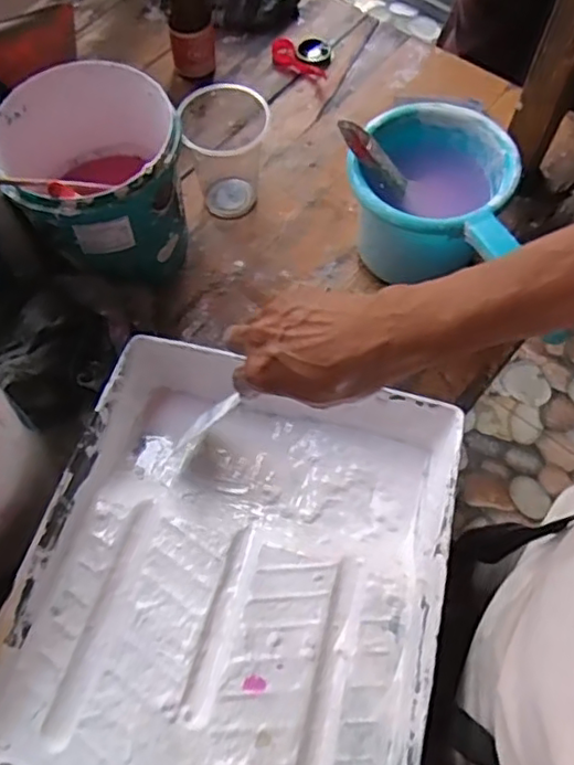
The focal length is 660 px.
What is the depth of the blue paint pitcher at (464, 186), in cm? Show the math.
Edge pixels: (428, 98), (428, 280)
Real size ~ 17.1 cm
Apparent size = 280 - 98 = 182 px
Distance = focal length * real size / apparent size = 660 * 17.1 / 182 = 62.0 cm
